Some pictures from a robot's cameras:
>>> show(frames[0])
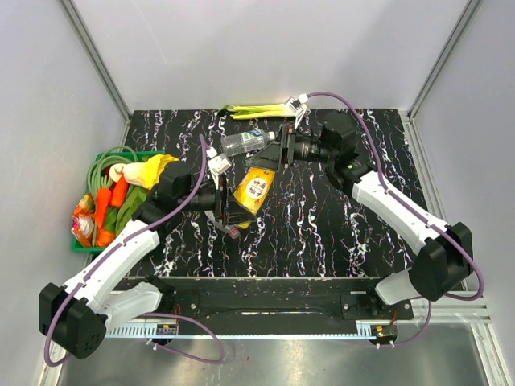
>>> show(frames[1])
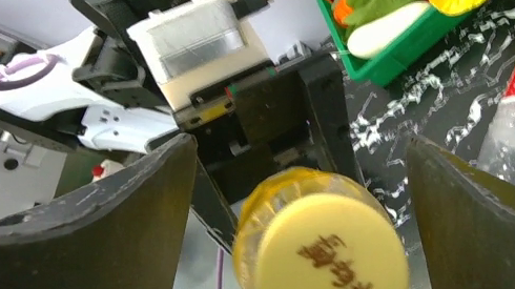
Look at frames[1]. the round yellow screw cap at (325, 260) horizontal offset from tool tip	Right 0.5 centimeters.
